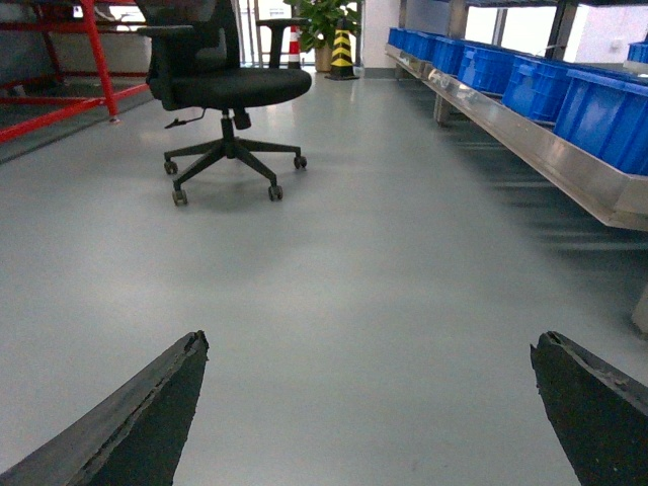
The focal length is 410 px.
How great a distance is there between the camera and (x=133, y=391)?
0.256 feet

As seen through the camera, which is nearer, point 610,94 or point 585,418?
point 585,418

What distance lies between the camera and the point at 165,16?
147.0cm

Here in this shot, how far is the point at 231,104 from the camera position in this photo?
4.555 ft

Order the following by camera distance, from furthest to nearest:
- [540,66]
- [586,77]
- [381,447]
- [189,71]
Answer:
[189,71] → [540,66] → [586,77] → [381,447]

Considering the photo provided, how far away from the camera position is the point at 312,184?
1731mm

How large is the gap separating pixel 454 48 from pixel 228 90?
118.3 cm

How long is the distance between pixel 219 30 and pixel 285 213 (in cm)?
84.4

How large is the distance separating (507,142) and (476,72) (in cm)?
50.7

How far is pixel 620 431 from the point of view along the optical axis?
72 mm

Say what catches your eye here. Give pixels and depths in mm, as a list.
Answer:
- long metal rack (547, 153): 1046 mm

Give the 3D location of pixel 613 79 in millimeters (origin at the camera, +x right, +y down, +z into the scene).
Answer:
(611, -373, 871)

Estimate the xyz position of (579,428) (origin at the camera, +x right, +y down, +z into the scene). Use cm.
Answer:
(5.1, 3.7, 8.3)

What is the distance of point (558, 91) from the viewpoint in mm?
1170

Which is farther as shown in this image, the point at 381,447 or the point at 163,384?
the point at 381,447

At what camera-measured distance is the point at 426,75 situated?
7.632ft

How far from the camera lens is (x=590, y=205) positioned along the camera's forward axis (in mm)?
870
